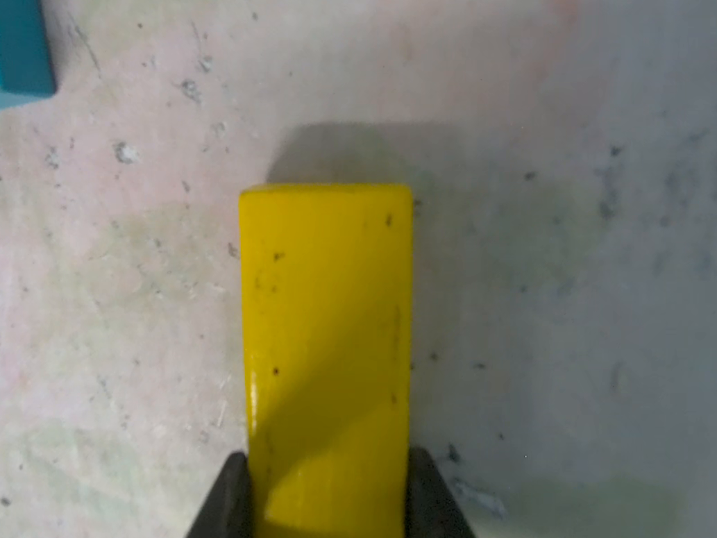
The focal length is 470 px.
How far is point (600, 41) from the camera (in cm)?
8.3
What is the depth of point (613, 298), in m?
0.088
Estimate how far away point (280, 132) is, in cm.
9.6
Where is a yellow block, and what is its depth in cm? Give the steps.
Pixel: (326, 237)
Endpoints: (247, 394), (408, 394)
Size in pixels = 408 − 247 = 161 px
Actual size ≈ 2.8 cm
Distance = focal length × actual size ÷ size in pixels = 470 × 2.8 ÷ 161 = 8.2 cm
